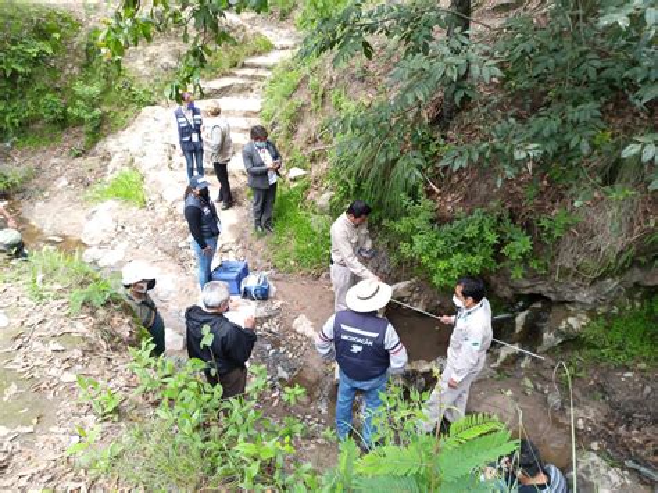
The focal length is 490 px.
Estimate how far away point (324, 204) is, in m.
7.395
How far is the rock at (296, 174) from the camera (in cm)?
807.8
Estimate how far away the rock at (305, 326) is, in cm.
638.9
